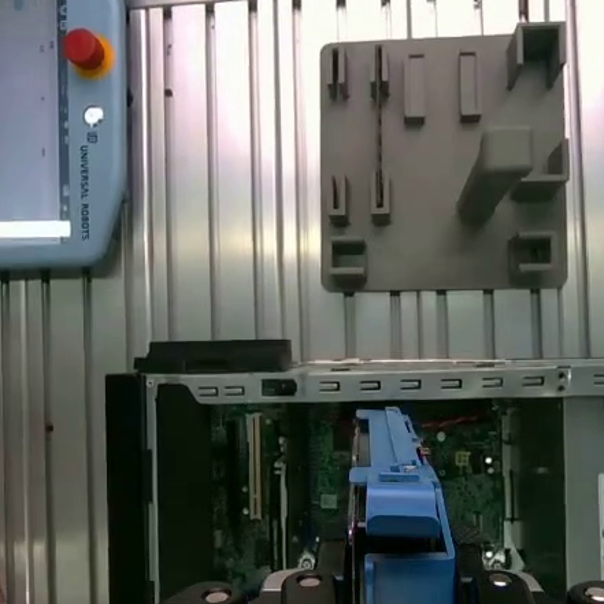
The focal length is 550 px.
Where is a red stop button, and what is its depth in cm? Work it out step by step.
Position in the image: (84, 48)
Edge pixels: (84, 29), (84, 69)
Span in pixels = 69 - 29 = 40 px
Actual span ≈ 3.0 cm
Distance = focal length · actual span / span in pixels = 550 · 3.0 / 40 = 41.2 cm
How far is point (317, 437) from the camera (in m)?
0.461
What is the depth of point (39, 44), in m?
0.458
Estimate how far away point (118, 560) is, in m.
0.306
